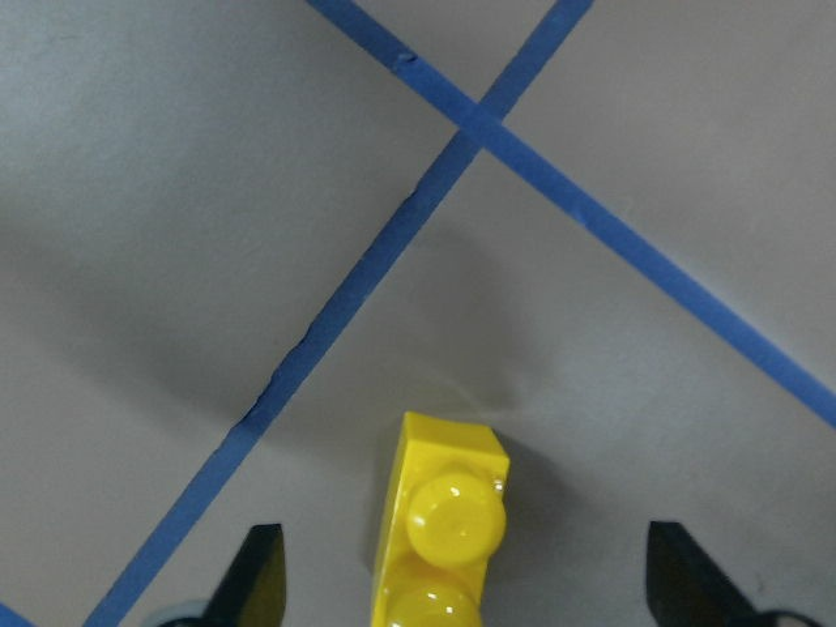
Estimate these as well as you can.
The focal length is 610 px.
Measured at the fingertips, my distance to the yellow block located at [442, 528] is 1 centimetre.
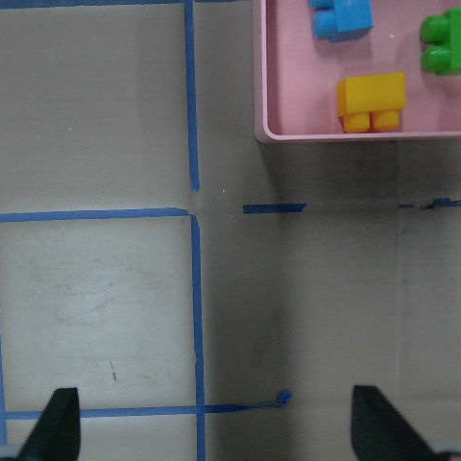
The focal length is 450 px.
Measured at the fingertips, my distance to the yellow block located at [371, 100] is 41 centimetres.
